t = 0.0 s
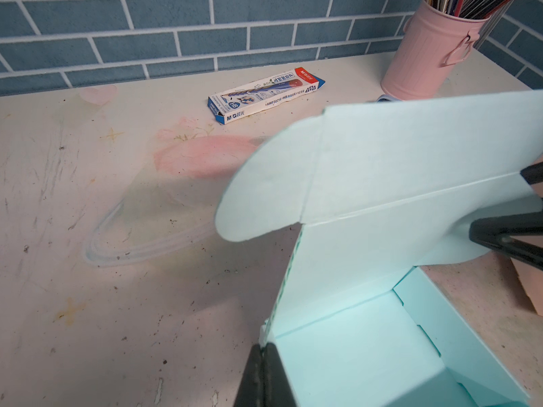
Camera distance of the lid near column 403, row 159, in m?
About 0.086 metres

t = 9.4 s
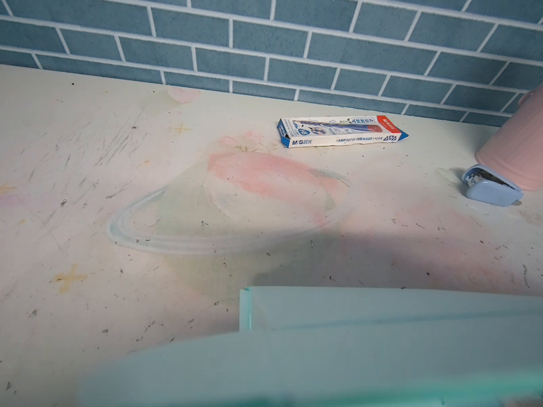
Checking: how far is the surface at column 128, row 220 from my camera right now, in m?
About 0.221 metres

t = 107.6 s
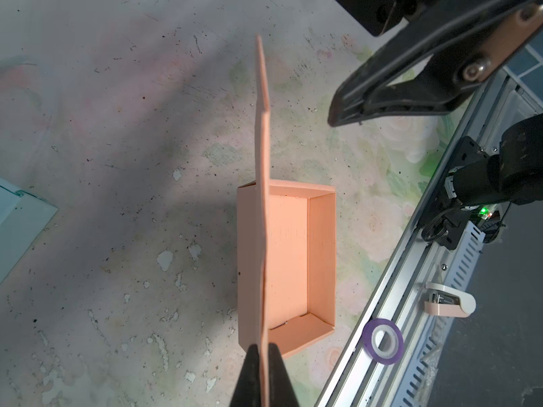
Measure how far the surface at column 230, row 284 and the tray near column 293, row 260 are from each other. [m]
About 0.086 metres

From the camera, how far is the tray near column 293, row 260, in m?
About 0.259 metres

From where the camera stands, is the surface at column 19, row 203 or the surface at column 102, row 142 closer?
The surface at column 19, row 203

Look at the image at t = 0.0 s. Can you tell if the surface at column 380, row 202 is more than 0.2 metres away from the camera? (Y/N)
N

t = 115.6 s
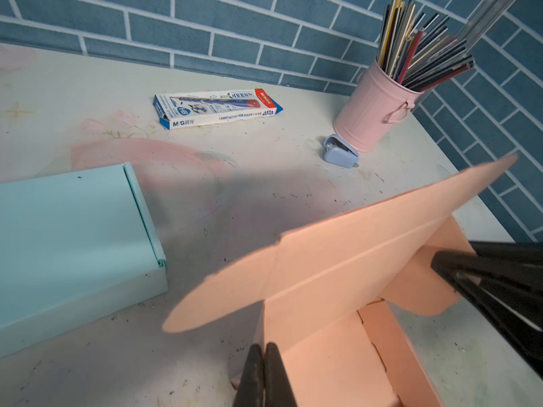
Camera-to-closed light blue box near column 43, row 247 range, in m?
About 0.152 metres

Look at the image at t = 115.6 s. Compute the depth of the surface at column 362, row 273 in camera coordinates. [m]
About 0.136 metres

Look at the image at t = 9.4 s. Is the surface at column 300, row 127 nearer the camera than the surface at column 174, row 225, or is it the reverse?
The surface at column 174, row 225

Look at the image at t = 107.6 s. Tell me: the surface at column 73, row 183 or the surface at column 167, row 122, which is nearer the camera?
The surface at column 73, row 183

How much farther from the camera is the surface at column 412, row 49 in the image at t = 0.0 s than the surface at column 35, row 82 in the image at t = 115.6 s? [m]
0.109 metres

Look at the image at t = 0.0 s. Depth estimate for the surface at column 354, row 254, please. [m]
About 0.132 metres

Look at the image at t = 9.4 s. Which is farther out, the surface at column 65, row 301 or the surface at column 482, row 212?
The surface at column 482, row 212

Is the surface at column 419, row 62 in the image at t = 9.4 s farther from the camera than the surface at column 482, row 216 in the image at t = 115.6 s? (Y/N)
N

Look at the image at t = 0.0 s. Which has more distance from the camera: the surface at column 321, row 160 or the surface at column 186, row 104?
The surface at column 186, row 104

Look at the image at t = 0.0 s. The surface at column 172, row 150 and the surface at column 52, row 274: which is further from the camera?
The surface at column 172, row 150

